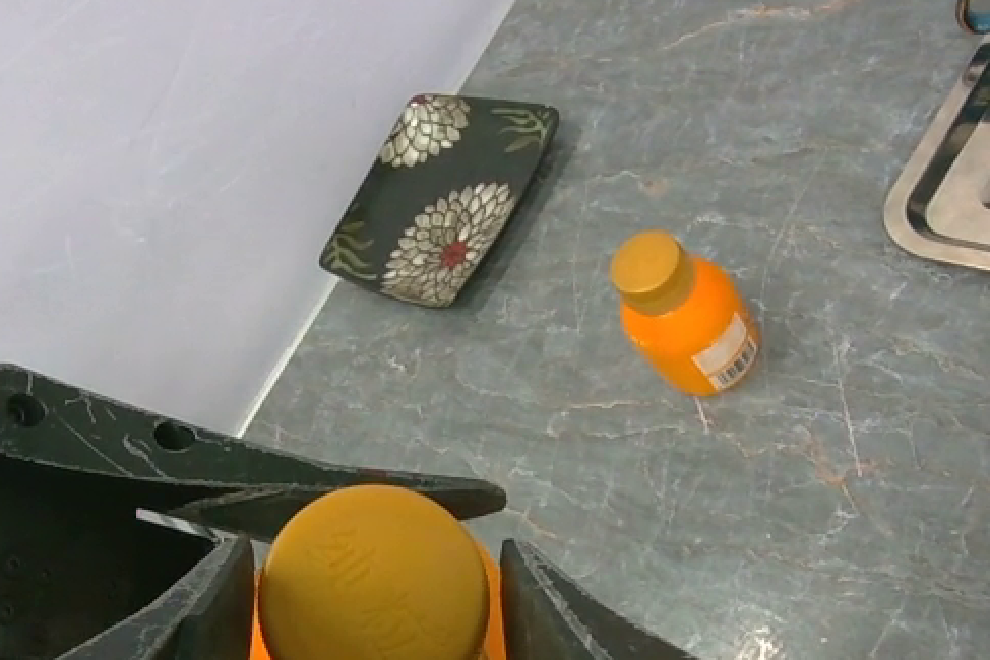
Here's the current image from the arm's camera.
Looking at this photo, which side of the orange-liquid bottle located at 688,321 holds the cap located at 373,596, left or right?
Left
If a sheet slid horizontally across the camera's lens and covered the cap located at 373,596 before the orange-liquid bottle located at 688,321, which side did it come in from, right or left?
Left
Imagine walking toward the camera from a point far beyond both objects along its line of sight. Which would you reach first, the cap located at 373,596 or the orange-liquid bottle located at 688,321?
The orange-liquid bottle
Does dragging the metal tray located at 964,206 leftward take it away from the middle of the image?
No
